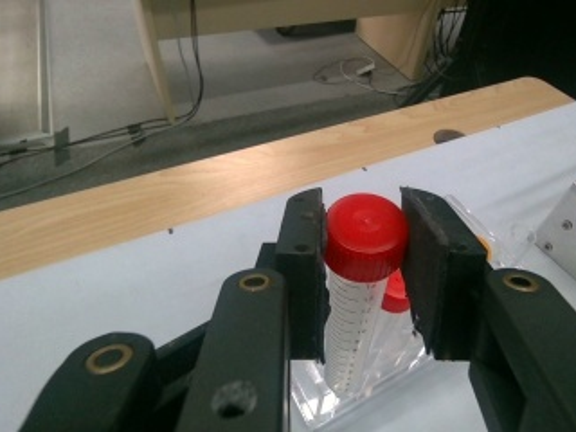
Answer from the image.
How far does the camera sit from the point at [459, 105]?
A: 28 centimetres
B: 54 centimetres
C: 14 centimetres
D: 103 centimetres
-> B
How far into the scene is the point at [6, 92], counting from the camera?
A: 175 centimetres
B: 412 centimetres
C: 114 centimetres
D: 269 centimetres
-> A
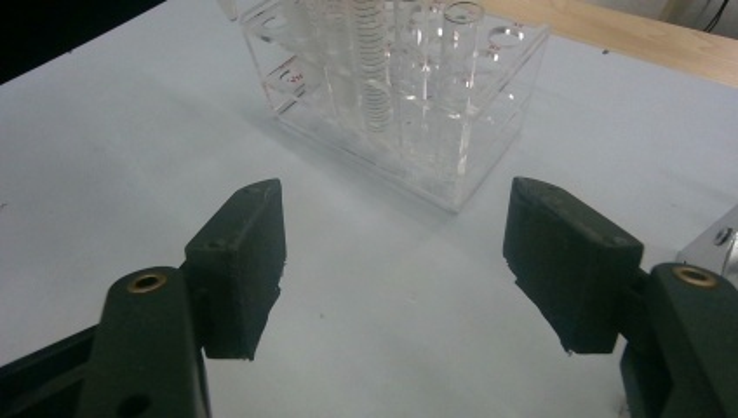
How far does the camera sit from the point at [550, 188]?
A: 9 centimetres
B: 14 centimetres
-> A
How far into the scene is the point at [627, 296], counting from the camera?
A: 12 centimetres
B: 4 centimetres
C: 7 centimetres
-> C
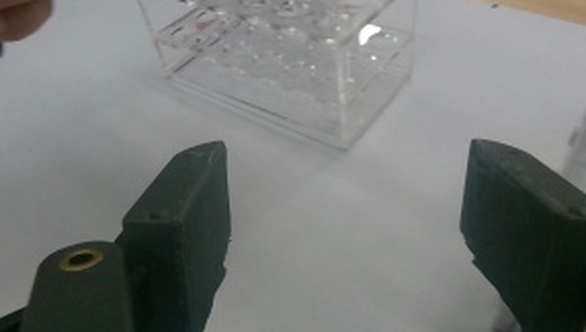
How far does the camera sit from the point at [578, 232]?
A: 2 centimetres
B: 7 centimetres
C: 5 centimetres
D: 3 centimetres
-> B
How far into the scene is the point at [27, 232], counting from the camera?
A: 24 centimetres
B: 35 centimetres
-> A
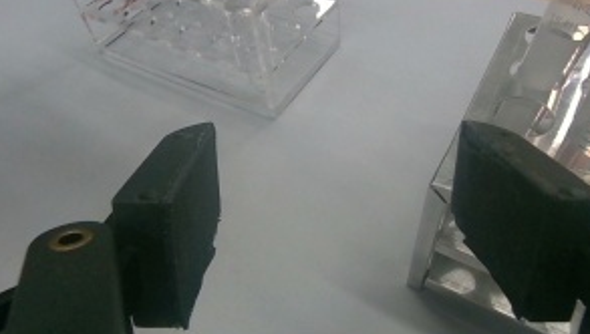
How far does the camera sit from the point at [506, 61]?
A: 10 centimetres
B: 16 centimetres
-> B
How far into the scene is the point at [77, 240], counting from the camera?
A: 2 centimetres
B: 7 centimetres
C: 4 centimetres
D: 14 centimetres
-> B
